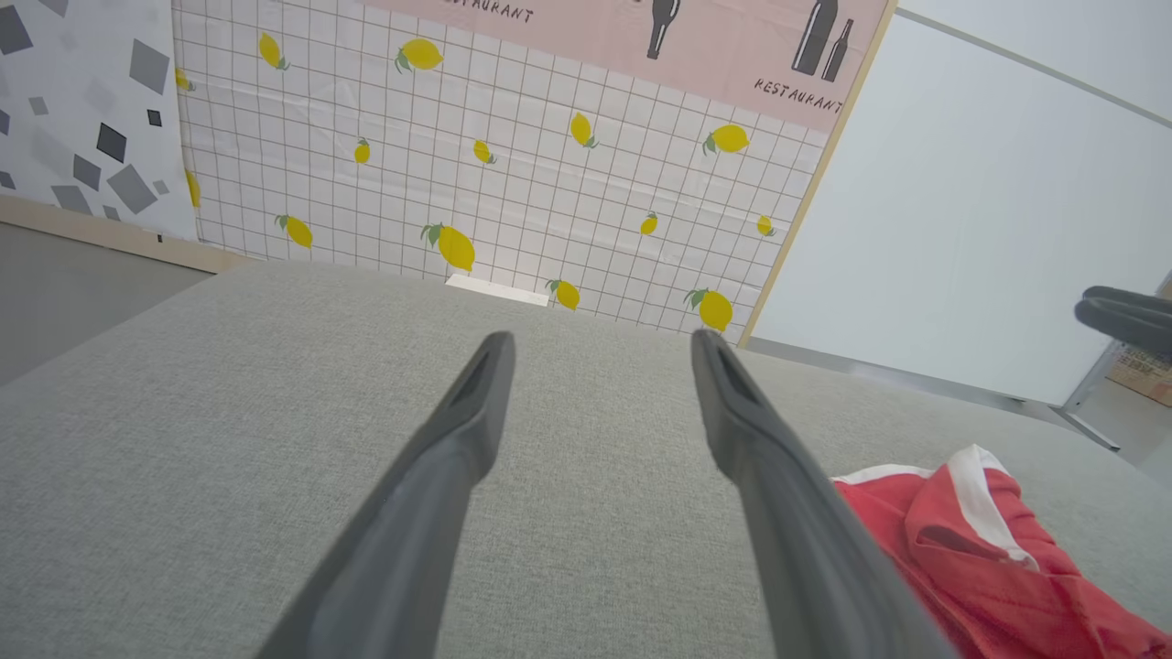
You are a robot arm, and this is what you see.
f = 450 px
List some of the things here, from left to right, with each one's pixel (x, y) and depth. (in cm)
1. red and white cloth: [961, 533], 22.0 cm
2. white board: [969, 197], 101.7 cm

